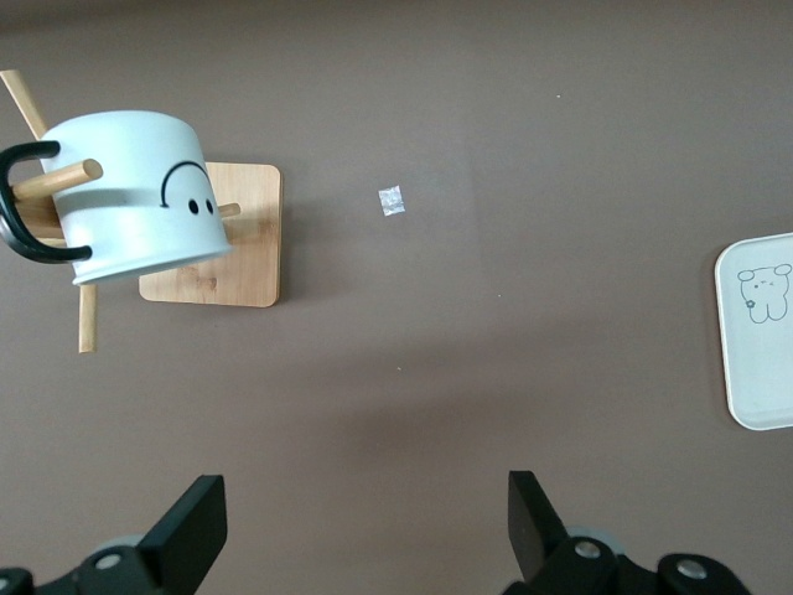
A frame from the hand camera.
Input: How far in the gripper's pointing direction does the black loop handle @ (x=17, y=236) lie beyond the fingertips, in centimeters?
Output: 7.3 cm.
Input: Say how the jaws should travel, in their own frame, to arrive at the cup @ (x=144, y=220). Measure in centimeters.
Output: Left: 12.8 cm; up: 9.8 cm; forward: 10.2 cm.
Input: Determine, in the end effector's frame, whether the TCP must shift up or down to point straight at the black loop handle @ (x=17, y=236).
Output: Up.
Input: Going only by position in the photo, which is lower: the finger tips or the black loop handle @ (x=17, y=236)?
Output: The finger tips.
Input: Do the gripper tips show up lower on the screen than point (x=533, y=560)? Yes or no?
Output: No.
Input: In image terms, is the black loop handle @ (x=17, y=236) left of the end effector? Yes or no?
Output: Yes.
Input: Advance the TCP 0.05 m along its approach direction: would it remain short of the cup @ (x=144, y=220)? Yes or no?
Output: Yes.
